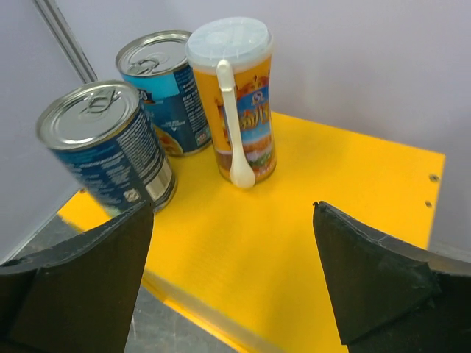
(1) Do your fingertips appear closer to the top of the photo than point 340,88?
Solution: no
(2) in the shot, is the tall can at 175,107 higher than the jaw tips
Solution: yes
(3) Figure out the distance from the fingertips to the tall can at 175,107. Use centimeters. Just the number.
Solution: 16.9
